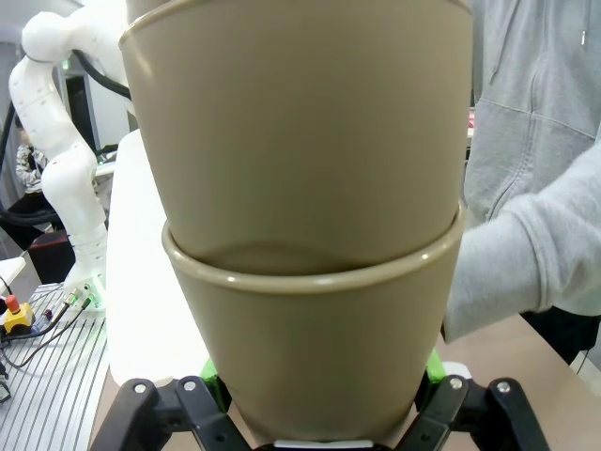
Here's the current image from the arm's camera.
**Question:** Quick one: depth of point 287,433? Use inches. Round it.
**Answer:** 4

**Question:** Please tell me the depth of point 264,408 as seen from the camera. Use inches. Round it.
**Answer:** 3

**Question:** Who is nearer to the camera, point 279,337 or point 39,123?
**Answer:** point 279,337

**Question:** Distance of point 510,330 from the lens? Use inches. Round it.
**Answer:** 16

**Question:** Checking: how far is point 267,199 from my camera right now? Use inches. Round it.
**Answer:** 2

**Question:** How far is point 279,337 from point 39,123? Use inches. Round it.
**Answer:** 31

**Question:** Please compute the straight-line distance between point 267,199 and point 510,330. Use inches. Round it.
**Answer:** 19

